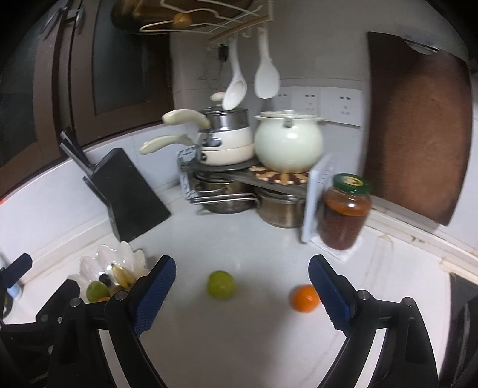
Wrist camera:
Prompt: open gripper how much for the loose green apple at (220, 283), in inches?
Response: 1.8 inches

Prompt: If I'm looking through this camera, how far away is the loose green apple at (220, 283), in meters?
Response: Close to 0.263 meters.

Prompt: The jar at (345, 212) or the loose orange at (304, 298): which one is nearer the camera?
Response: The loose orange is closer.

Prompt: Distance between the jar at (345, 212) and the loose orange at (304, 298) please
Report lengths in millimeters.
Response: Looks like 170 millimeters.

